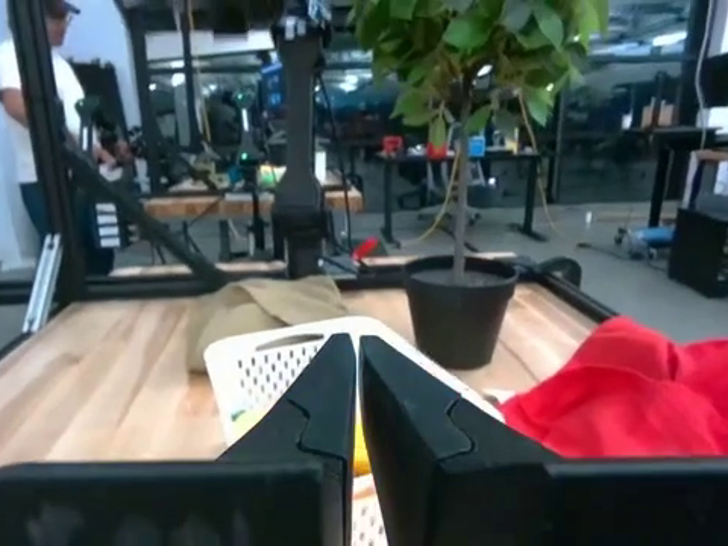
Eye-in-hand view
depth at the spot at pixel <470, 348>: 52.5 centimetres
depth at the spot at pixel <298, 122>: 69.4 centimetres
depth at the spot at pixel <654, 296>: 328.0 centimetres
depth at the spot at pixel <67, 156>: 68.5 centimetres
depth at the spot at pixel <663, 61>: 460.6 centimetres
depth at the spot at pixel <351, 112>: 457.4 centimetres
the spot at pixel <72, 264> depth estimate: 71.8 centimetres
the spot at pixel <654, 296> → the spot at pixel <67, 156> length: 345.7 centimetres
